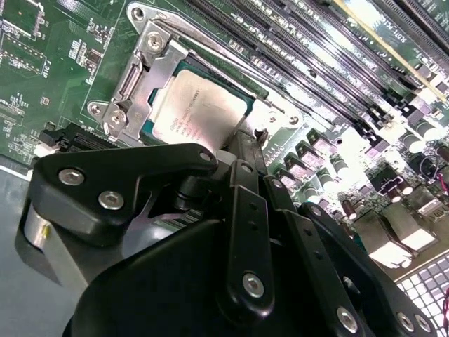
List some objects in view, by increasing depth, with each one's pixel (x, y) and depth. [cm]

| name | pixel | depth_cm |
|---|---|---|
| yellow cable | [347, 10] | 12.2 |
| green motherboard | [57, 57] | 13.7 |
| metal mesh panel | [426, 287] | 16.4 |

